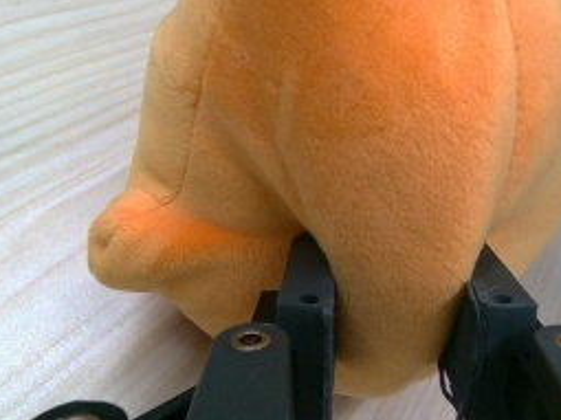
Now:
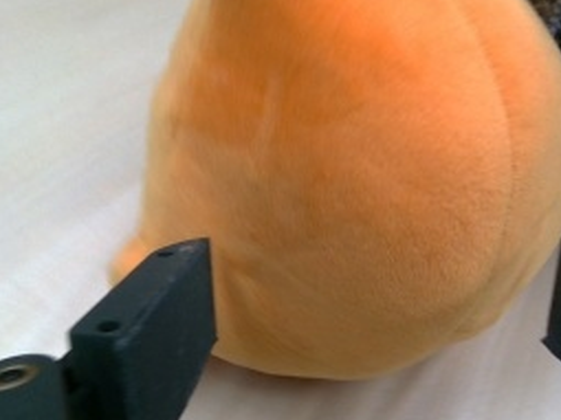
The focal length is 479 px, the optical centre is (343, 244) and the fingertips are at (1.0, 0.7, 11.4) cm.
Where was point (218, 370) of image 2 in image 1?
[181, 330]
